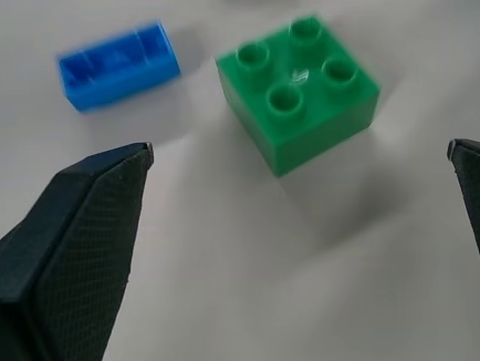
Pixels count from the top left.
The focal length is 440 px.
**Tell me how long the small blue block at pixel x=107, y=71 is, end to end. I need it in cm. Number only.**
3.4

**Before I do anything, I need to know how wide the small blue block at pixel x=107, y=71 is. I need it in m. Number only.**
0.018

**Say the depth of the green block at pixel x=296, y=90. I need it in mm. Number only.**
113

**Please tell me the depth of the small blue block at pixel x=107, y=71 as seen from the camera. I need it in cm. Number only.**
14.0

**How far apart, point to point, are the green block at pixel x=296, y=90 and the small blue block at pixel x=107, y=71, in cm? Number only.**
6.6

